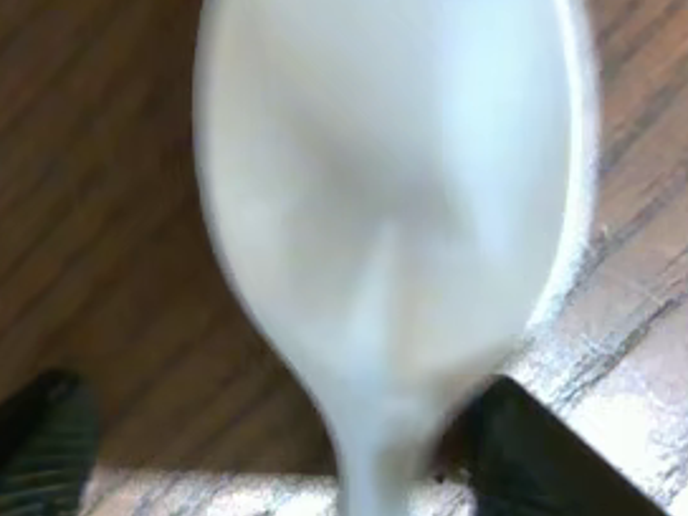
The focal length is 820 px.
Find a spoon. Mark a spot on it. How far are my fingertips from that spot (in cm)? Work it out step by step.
Where the fingertips would meet: at (271, 440), depth ≈ 9.5 cm
Spoon: at (395, 67), depth ≈ 8.2 cm
Ahead = object depth − fingertip depth = 8.2 − 9.5 = -1.3 cm
Right of the fingertips ≈ 1.2 cm
Down from the fingertips ≈ -4.2 cm
Total distance = √(ahead² + right² + down²) = √((-1.3)² + 1.2² + (-4.2)²) = 4.6 cm
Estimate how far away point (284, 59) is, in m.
0.083
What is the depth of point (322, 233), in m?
0.086
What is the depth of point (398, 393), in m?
0.089
